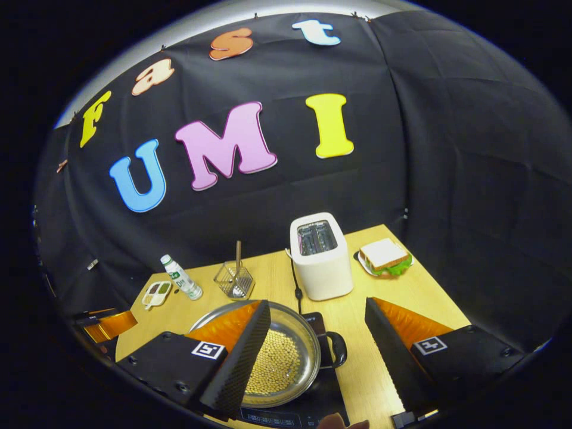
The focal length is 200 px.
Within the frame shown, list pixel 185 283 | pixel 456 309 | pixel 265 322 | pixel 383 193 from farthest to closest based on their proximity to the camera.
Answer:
pixel 383 193
pixel 185 283
pixel 456 309
pixel 265 322

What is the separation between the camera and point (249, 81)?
0.601 m

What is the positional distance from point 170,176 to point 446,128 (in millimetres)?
1164

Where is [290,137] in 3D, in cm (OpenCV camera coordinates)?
(0.9, -34.3, 70.4)

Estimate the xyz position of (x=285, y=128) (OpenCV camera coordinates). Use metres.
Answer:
(-0.012, -0.385, 0.688)

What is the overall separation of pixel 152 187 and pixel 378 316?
921mm

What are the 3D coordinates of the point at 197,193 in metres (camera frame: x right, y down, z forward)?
(-0.379, -0.099, 0.751)

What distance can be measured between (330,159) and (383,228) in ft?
1.256

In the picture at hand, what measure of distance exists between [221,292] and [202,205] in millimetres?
414

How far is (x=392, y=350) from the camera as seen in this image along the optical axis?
63mm

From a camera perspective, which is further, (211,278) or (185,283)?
(211,278)

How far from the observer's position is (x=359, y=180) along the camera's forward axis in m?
0.800

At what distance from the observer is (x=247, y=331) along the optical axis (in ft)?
0.296

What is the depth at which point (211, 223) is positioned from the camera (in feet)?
2.646

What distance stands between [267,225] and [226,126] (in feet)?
1.656

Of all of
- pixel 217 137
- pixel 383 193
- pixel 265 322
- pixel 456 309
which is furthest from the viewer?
pixel 383 193

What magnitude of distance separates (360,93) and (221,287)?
1009mm

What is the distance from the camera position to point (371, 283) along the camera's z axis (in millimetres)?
423

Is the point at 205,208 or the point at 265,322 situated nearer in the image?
the point at 265,322

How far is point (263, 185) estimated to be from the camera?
30.15 inches

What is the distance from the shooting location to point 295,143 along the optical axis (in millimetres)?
714

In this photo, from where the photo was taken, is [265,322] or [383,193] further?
[383,193]

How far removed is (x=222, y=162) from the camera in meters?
0.716
